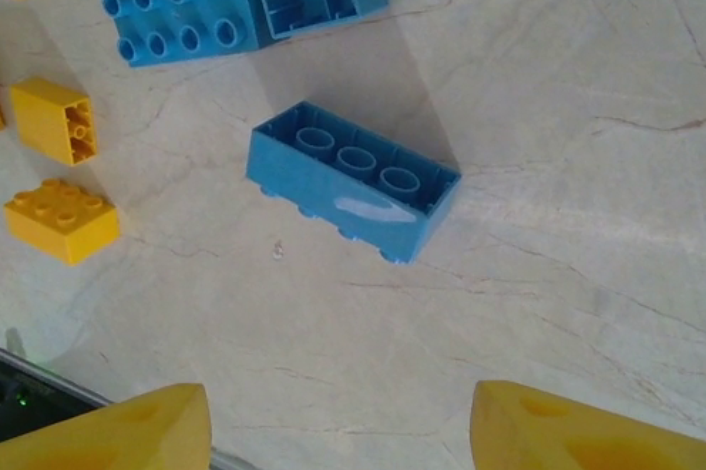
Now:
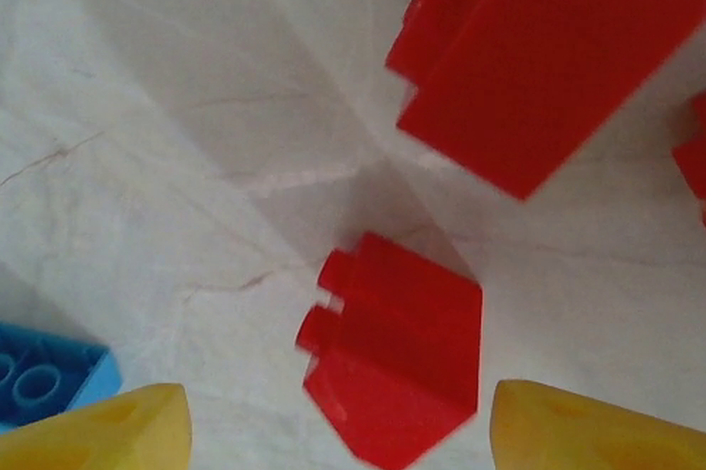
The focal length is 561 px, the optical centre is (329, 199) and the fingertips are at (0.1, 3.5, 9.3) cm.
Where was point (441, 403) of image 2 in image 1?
out of view
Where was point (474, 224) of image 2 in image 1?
out of view
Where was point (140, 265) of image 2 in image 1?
[570, 87]
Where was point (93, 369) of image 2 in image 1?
[447, 189]
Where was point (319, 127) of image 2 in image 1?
out of view
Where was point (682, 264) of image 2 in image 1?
out of view
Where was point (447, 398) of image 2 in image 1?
out of view
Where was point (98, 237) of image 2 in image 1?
[547, 48]
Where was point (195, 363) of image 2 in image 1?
[548, 207]
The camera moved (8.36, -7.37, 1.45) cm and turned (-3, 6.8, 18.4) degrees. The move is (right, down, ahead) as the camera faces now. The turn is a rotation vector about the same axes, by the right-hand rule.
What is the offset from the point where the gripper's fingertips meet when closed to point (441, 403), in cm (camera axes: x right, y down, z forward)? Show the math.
In image 1: out of view, so can't triangulate
Depth: about 9.8 cm
Right of the camera = (x - centre x) * depth / focal length = (441 - 329) * 9.8 / 561 = 2.0 cm
Down from the camera = (y - centre y) * depth / focal length = (403 - 199) * 9.8 / 561 = 3.6 cm
Offset = (right, down, depth) - fingertips = (2.0, 3.6, 9.8) - (0.1, 3.5, 9.3) = (1.9, 0.1, 0.5) cm
Between the fingers? yes
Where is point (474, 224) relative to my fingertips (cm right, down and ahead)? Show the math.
In image 1: out of view, so can't triangulate
Depth: about 11.2 cm
Right of the camera = (x - centre x) * depth / focal length = (474 - 329) * 11.2 / 561 = 2.9 cm
Down from the camera = (y - centre y) * depth / focal length = (224 - 199) * 11.2 / 561 = 0.5 cm
Offset = (right, down, depth) - fingertips = (2.9, 0.5, 11.2) - (0.1, 3.5, 9.3) = (2.8, -3.0, 1.9) cm
Between the fingers? no
